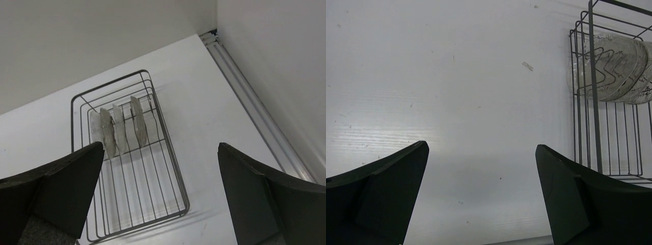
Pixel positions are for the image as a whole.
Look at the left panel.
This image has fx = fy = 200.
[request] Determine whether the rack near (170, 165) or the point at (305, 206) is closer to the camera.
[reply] The point at (305, 206)
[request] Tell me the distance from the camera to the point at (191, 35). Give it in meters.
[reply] 0.759 m
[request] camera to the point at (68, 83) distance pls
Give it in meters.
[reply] 0.777 m
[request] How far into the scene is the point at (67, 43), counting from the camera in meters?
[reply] 0.647 m
